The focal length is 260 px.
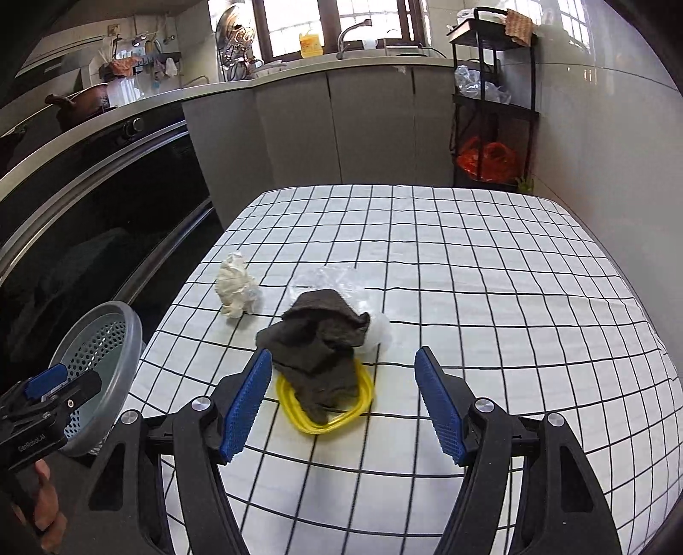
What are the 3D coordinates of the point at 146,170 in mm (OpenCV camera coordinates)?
(-520, -319, 493)

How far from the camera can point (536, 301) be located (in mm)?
241

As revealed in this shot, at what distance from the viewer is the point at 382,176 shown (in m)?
1.129

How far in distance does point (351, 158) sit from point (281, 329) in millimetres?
1097

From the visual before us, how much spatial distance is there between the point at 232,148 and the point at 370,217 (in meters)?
0.790

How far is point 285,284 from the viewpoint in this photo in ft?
1.033

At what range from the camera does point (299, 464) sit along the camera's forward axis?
0.165 metres

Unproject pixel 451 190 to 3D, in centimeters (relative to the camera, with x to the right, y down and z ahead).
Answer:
(20.7, -19.2, 44.3)

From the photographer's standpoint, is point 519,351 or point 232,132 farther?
point 232,132

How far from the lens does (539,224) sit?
0.352 meters

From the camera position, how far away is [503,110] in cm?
52.6

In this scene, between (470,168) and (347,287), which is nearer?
(347,287)

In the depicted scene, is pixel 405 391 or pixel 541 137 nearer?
pixel 405 391

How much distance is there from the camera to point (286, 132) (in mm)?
1041

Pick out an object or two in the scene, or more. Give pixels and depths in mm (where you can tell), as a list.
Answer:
- white wall (619, 150)
- paper ball (235, 290): 265 mm
- dark cloth (320, 354): 189 mm
- black shelf rack (491, 107): 531 mm

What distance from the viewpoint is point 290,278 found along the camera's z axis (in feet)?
1.058

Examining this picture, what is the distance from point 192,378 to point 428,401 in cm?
23.6

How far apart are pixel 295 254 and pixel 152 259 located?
0.496 m
